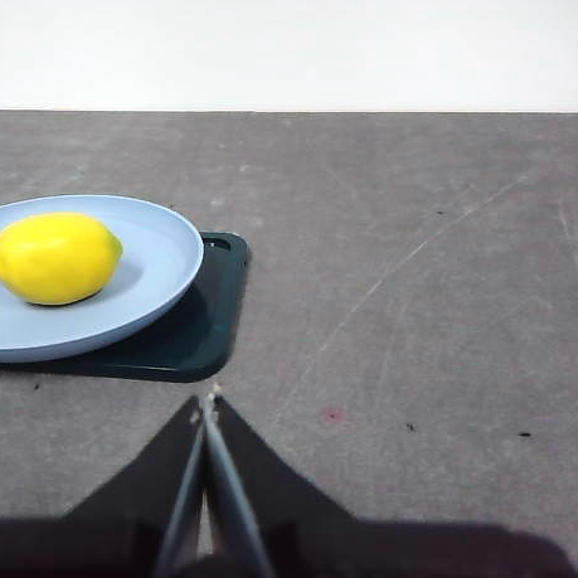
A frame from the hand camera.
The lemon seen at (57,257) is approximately 6.4 centimeters in width.
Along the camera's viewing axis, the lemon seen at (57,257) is 33.1 centimeters out.
